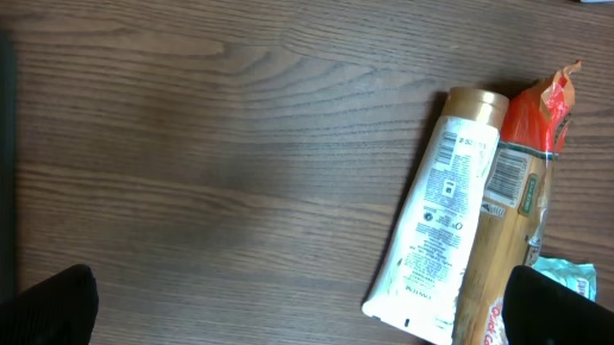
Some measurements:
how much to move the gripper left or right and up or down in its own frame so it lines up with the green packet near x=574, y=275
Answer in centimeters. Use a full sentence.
Aligning the claw with the green packet near x=574, y=275 in the tool frame takes 26.0 centimeters right and 18.8 centimeters down.
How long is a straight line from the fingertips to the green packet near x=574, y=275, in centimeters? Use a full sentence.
The Euclidean distance from the gripper fingertips to the green packet near x=574, y=275 is 37.7 centimeters.
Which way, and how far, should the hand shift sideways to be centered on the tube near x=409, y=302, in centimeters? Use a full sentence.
In the left-right direction, the tube near x=409, y=302 is displaced from the claw by 9.9 centimeters right.
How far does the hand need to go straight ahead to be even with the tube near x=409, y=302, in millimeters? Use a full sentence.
The approach-axis offset between the TCP and the tube near x=409, y=302 is 168 millimeters.
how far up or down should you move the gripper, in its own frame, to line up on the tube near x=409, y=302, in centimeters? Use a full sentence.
For the arm to point straight at the tube near x=409, y=302, its up/down shift in gripper coordinates is 18.9 centimeters down.
